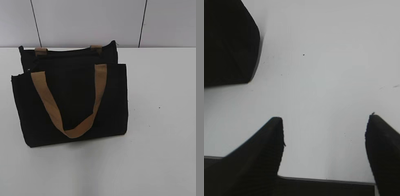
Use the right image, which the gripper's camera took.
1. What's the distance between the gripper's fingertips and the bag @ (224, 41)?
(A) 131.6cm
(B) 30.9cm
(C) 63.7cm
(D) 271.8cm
(B)
